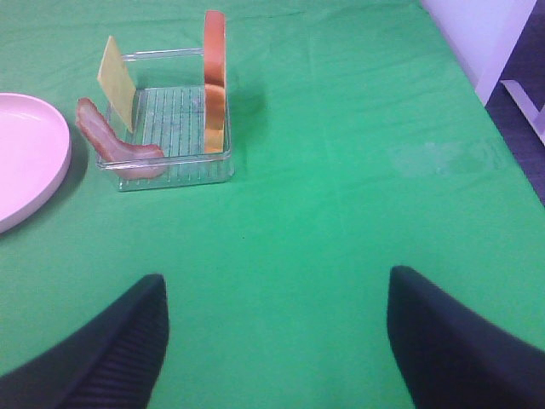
The distance from the camera to the spot at (454, 375) is 8 cm.
The spot at (493, 192) sits 44 cm from the camera.
The spot at (319, 308) and the spot at (366, 100) differ in depth, and the closer of them is the spot at (319, 308).
The Euclidean distance from the spot at (60, 250) to the spot at (454, 375) measures 40 cm.
The camera sees the spot at (375, 146) at a depth of 49 cm.
The distance from the camera to the spot at (436, 230) is 42 cm.
